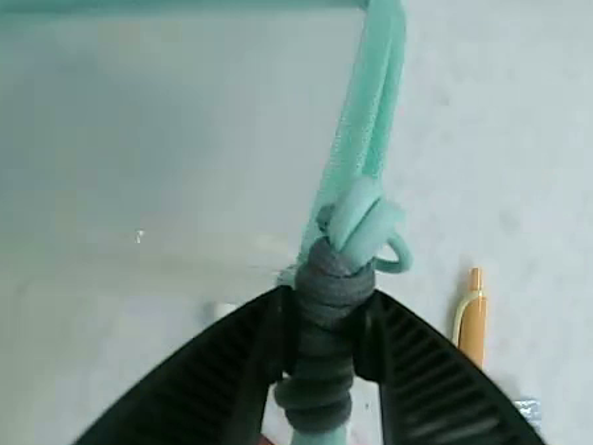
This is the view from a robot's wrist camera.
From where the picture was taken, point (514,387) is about 284mm away.
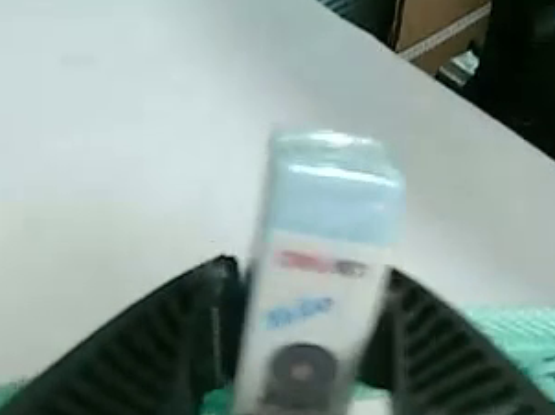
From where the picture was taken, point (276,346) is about 126mm away.
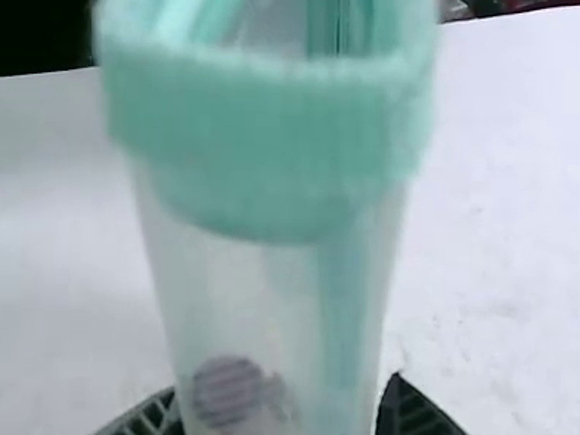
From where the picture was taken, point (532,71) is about 510mm away.
